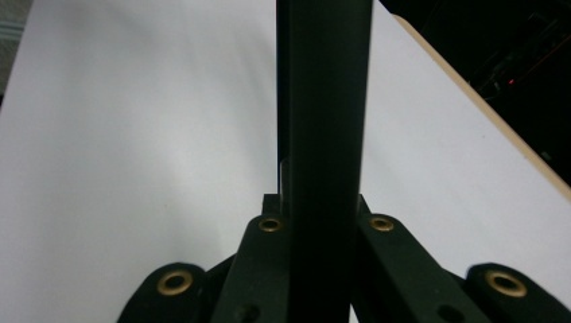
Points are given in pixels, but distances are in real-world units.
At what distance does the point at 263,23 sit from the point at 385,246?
32.7 cm

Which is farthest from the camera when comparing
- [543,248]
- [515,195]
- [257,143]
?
[515,195]

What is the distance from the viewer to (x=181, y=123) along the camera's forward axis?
0.660 feet

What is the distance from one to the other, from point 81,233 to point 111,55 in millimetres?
142

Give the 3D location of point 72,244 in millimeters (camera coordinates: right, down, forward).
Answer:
(-97, 38, 133)

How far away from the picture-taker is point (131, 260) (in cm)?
13.8

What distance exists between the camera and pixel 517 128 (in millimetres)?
1666

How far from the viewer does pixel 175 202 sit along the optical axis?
0.164 meters

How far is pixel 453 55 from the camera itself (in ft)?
4.666

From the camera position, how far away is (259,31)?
319 millimetres

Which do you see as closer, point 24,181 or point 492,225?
point 24,181

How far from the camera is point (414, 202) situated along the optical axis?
237mm

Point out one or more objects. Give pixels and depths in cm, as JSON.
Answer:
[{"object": "case", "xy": [325, 135], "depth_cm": 4.8}]

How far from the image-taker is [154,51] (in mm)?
237

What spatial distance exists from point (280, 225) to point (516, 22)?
162.7cm

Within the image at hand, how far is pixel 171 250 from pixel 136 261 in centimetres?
1.6

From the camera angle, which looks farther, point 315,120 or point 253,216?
point 253,216

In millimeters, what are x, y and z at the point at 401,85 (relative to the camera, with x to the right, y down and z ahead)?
(147, -95, 366)
